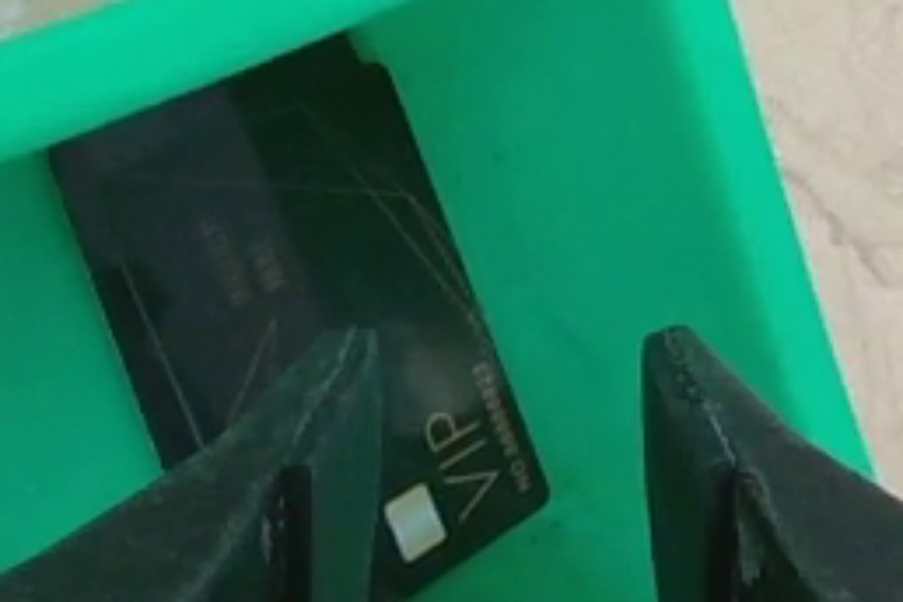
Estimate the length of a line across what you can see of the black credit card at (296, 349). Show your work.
Physical size ≈ 5.8 cm
Edge pixels: (140, 411), (466, 283)
Size in the image = √((466 − 140)² + (411 − 283)²) = 350 px
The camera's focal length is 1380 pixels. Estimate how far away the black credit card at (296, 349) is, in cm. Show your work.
Distance from the camera = focal length × physical size ÷ size in the image = 1380 × 5.8 ÷ 350 = 22.9 cm
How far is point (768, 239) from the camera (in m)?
0.178
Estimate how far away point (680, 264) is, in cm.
18.7
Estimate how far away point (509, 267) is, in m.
0.225
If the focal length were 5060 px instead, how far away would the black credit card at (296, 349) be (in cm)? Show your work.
Distance from the camera = focal length × physical size ÷ size in the image = 5060 × 5.8 ÷ 350 = 83.9 cm
